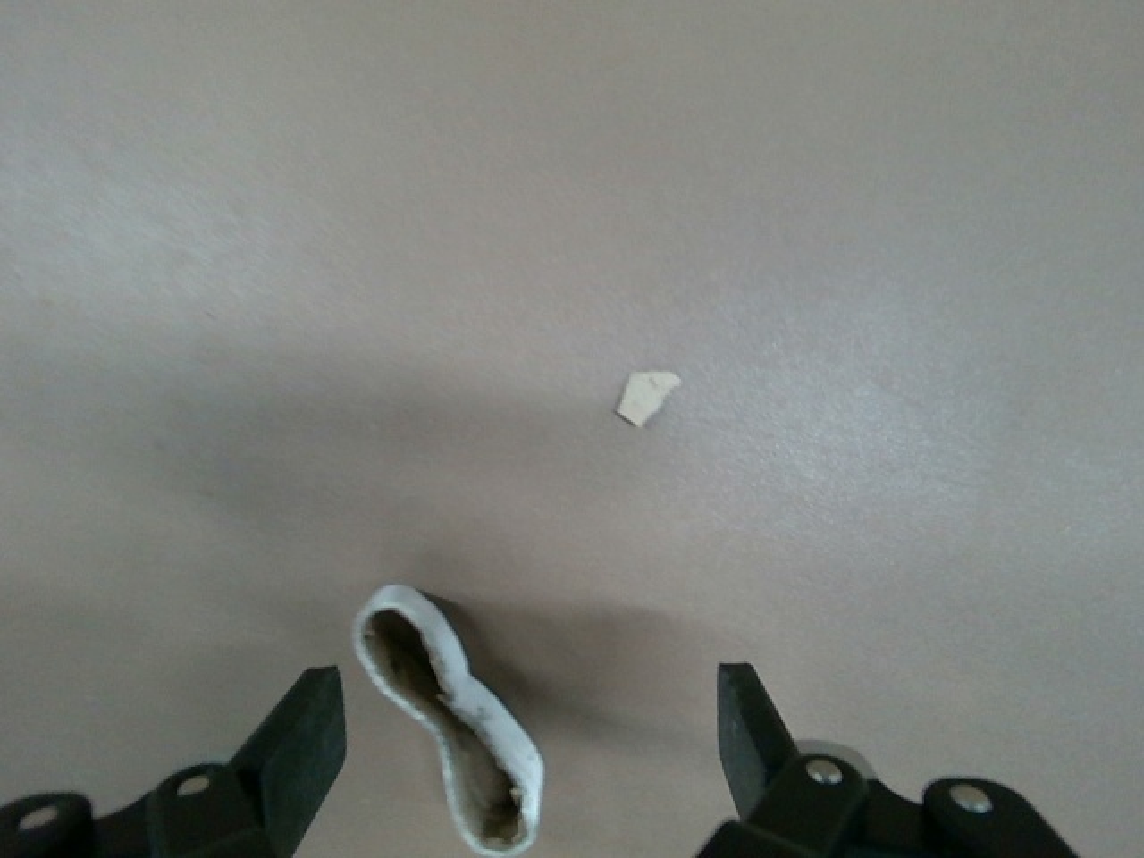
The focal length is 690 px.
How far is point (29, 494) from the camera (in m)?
0.187
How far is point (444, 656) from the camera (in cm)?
17.9
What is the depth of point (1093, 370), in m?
0.184
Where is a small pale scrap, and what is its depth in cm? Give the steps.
Position in the image: (644, 399)
Endpoints: (623, 418), (660, 372)
Size in the image = √((660 − 623)² + (418 − 372)²) = 59 px
Real size ≈ 1.6 cm
Distance = focal length × real size ÷ size in the image = 690 × 1.6 ÷ 59 = 18.7 cm
